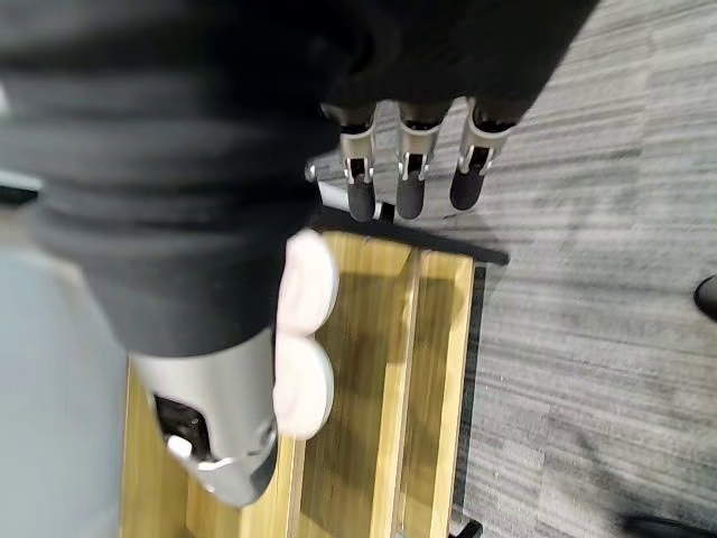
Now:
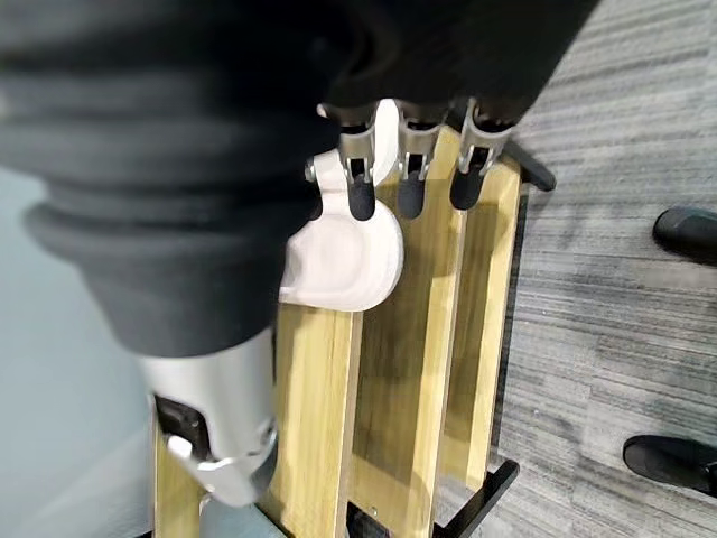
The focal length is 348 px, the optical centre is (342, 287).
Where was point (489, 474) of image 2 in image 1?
[451, 536]
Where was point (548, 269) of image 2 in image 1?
[505, 338]
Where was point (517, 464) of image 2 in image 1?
[480, 525]
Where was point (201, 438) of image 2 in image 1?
on the gripper
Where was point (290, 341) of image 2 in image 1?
hidden
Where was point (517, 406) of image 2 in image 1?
[479, 467]
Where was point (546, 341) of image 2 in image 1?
[504, 406]
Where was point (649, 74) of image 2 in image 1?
[589, 168]
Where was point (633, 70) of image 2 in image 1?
[575, 163]
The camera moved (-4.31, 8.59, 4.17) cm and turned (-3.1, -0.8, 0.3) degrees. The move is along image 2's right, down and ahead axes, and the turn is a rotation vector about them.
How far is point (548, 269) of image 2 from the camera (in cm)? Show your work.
In image 1: (505, 338)
Lens distortion: small
Without the rotation = (505, 338) rotated by (3.1, 0.8, -0.3) degrees = (510, 318)
Disparity in y = 318 - 269 = 49 px
Pixels from centre = 318 - 287 = 31 px
Depth = (focal length * move down - pixels from centre * move ahead) / disparity = (348 * 8.59 - 31 * 4.17) / 49 = (2989.32 - 129.27) / 49 = 2860.05 / 49 = 58.4 cm
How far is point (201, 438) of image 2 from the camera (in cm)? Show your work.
In image 1: it moves with the camera, so can't triangulate
Estimated depth ~ 6.6 cm
